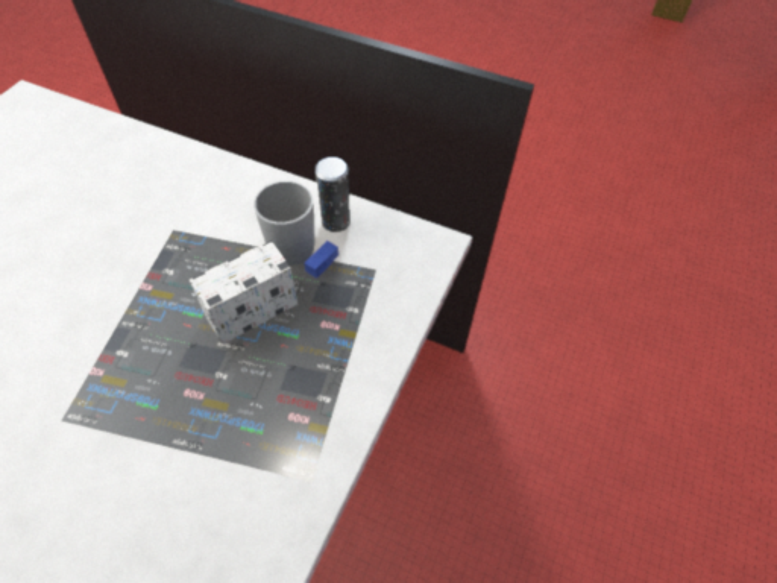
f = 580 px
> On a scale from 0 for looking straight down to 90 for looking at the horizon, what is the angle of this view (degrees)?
35°.
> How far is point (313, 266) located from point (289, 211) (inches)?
4 inches.
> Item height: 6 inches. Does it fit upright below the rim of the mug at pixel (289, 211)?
Nope.
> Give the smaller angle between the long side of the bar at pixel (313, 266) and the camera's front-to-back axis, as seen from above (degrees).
34°.
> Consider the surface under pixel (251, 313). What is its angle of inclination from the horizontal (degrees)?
90°.
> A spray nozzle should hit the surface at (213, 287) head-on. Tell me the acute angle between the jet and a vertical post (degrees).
0°.
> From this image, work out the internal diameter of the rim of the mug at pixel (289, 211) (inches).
3 inches.
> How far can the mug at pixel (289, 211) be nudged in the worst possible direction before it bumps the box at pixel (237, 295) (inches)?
1 inch.
